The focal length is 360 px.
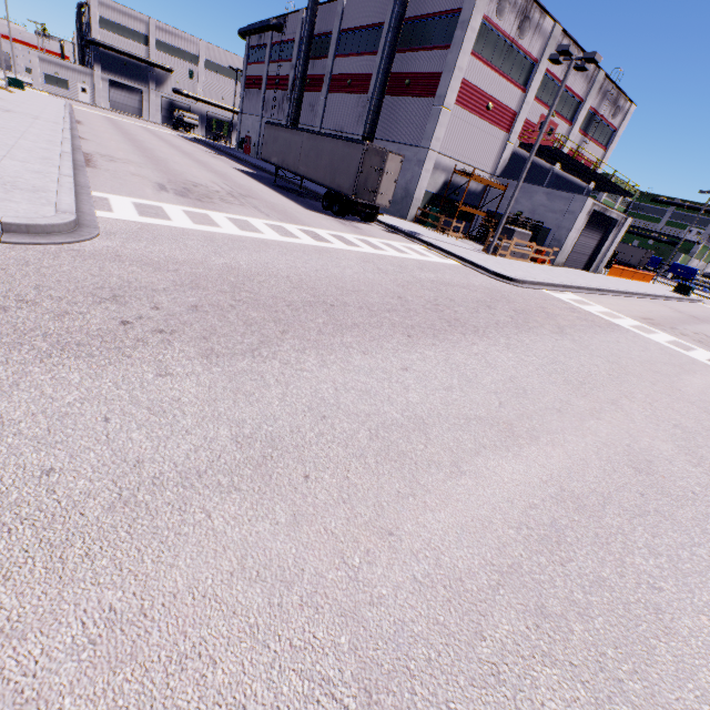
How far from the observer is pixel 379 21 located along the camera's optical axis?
27.9 meters

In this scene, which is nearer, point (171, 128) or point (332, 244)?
point (332, 244)

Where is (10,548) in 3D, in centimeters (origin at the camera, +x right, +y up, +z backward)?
(-223, -125, -229)

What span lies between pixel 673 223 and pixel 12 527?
107244 millimetres

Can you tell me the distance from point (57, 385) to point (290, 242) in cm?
920

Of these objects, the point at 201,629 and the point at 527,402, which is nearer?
the point at 201,629

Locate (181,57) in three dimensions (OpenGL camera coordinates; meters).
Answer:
(-31.36, 53.80, -64.12)

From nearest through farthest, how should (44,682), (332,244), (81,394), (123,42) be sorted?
(44,682)
(81,394)
(332,244)
(123,42)

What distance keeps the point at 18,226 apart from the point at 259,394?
19.5ft

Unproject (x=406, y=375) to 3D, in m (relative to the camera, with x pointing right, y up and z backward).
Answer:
(0.85, -0.34, -5.82)

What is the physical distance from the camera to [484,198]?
30.3 metres

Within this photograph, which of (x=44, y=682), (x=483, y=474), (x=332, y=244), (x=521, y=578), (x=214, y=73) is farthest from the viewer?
(x=214, y=73)

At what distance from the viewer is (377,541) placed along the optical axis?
3.04 meters

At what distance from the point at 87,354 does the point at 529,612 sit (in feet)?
16.9

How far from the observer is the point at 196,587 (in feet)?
7.82

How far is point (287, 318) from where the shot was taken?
256 inches

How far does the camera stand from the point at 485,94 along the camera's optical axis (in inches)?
989

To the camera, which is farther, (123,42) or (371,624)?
(123,42)

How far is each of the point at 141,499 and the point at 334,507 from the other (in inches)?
62.1

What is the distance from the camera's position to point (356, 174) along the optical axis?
18.9 metres

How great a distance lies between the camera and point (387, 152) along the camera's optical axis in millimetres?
18406

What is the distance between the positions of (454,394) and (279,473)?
3.30 meters

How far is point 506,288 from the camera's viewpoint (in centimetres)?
1495
